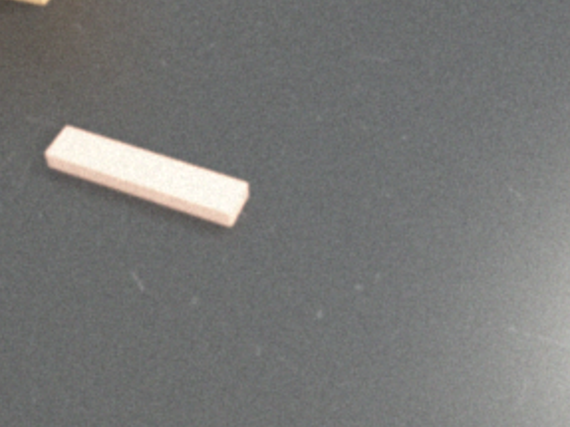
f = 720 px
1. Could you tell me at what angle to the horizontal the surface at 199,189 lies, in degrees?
0 degrees.
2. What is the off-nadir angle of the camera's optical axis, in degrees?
39 degrees.
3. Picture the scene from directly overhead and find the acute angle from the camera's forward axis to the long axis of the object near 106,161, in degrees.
72 degrees.
